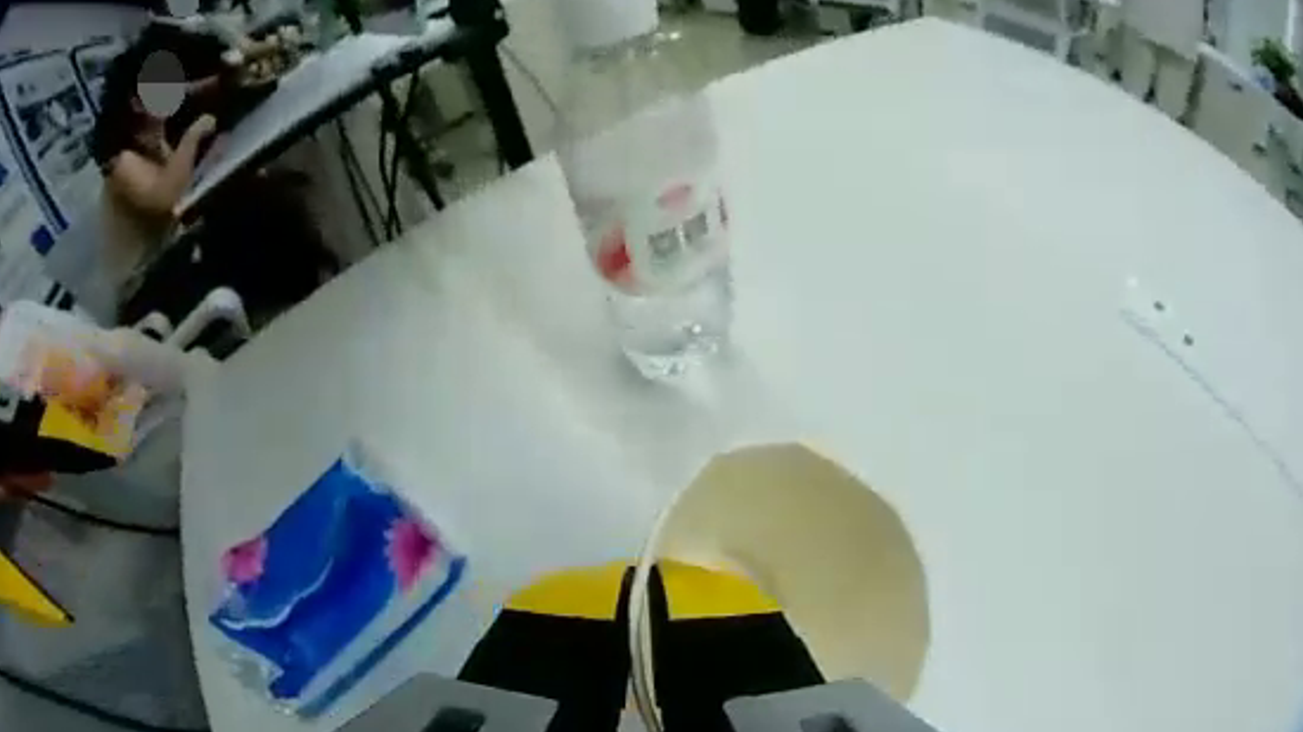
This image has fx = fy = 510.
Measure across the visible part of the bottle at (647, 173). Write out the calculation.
Physical size ≈ 5.3 cm
Edges: (568, 189), (715, 160)
Size in the image = √((715 - 568)² + (189 - 160)²) = 150 px
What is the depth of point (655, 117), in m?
0.150
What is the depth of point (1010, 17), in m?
1.429
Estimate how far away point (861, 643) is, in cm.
9.6
